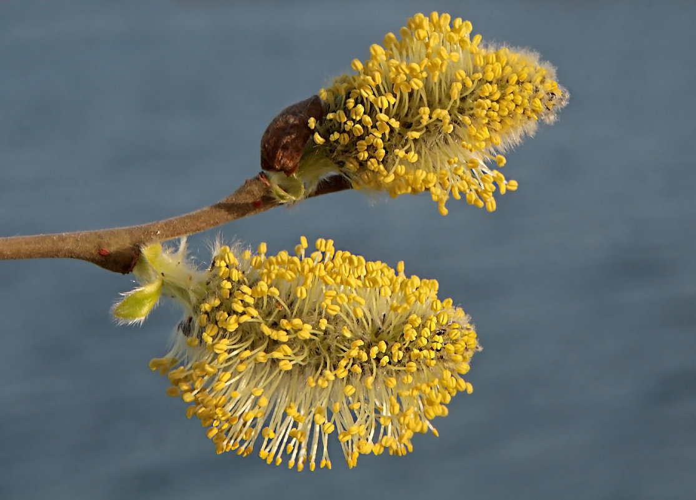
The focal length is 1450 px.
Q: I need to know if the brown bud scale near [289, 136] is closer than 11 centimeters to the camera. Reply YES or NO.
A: NO
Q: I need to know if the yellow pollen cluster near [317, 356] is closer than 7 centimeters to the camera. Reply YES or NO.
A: NO
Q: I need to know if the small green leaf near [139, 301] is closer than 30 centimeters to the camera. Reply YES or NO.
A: YES
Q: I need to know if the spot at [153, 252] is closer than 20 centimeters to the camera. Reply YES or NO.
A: YES
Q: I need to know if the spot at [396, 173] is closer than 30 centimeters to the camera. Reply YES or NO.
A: YES
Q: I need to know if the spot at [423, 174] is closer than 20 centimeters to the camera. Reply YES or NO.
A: YES
